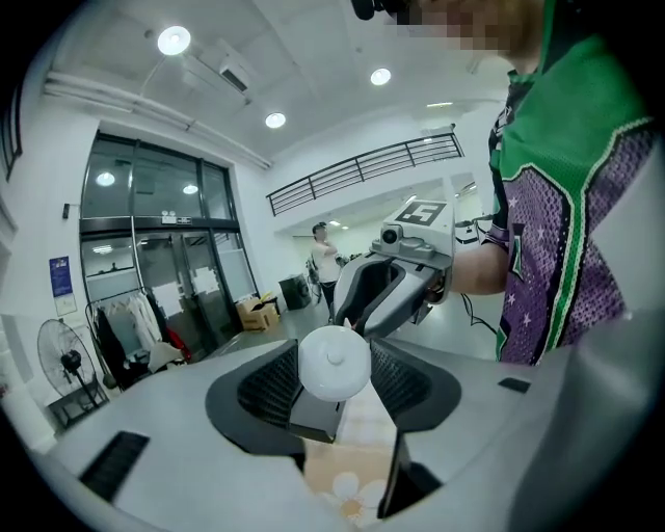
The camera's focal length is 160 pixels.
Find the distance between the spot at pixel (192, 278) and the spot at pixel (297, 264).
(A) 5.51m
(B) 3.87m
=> B
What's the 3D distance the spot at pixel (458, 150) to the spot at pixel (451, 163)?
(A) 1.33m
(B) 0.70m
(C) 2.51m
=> B
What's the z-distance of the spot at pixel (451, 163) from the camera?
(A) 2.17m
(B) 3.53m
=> B
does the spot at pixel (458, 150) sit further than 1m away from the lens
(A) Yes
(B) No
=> A
